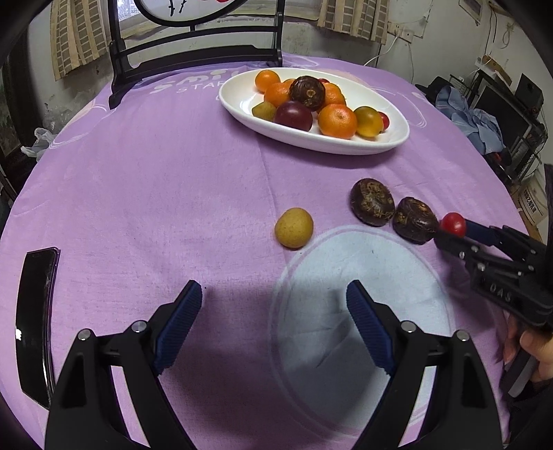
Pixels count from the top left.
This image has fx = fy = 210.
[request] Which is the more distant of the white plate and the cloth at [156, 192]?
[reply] the white plate
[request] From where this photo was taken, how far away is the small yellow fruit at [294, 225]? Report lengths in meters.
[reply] around 0.136 m
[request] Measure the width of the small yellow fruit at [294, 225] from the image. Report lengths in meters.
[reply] around 0.024 m
